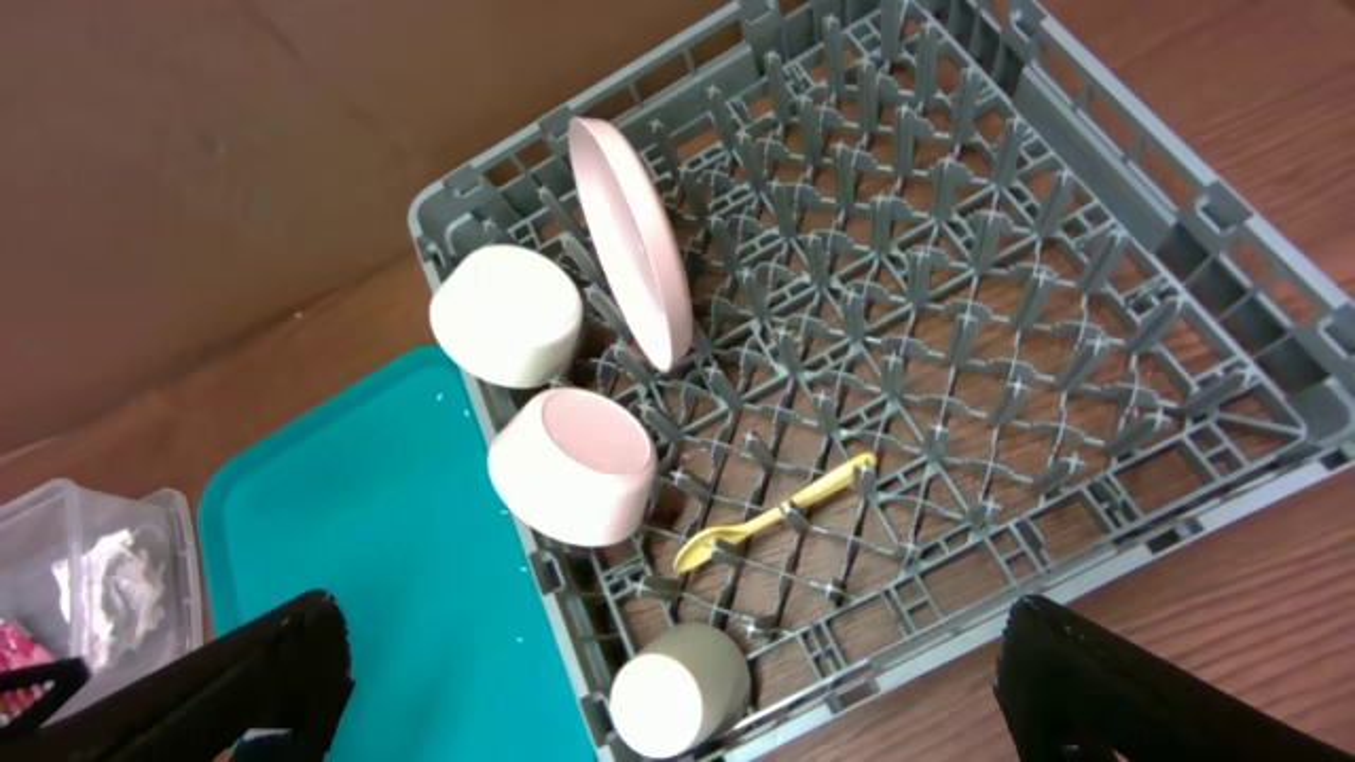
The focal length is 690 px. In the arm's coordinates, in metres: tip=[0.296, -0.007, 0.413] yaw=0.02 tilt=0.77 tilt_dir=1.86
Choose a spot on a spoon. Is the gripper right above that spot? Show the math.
Spoon: at (835, 479)
Where the gripper would land: (825, 602)
Error right in the image ≈ 0.013 m
Error up in the image ≈ 0.081 m
Image right, in the arm's axes = (cos(yaw), sin(yaw)) = (cos(0.02), sin(0.02)) = (1.000, 0.020)
Image up, in the arm's axes = (-sin(yaw), cos(yaw)) = (-0.020, 1.000)
Move = error right × image right + error up × image up = 0.013 × (1.000, 0.020) + 0.081 × (-0.020, 1.000) = (0.011, 0.081) m
Goal = tip + move = (0.296, -0.007) + (0.011, 0.081) = (0.307, 0.074) m
Length of the move = √(0.011² + 0.081²) = 0.082 m
Lined up (within 0.02 m)? 0.082 ≥ 0.02, so no
